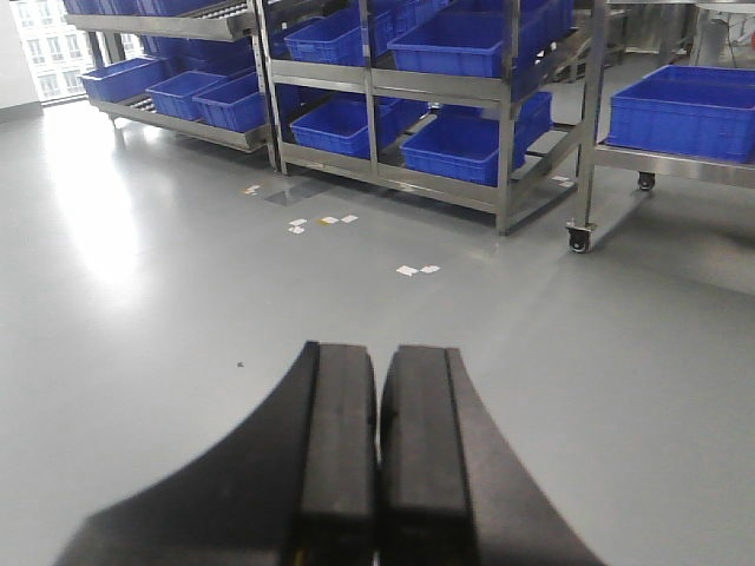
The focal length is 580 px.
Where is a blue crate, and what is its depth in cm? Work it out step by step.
Location: (113, 83)
Edges: (87, 91), (166, 67)
Size in the image = √((166 - 87)² + (91 - 67)²) = 83 px
True size ≈ 49.7 cm
Depth = focal length · true size / size in the image = 580 · 49.7 / 83 = 347.3 cm
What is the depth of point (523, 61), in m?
2.01
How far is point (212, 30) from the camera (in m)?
2.69
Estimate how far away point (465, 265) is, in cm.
194.5
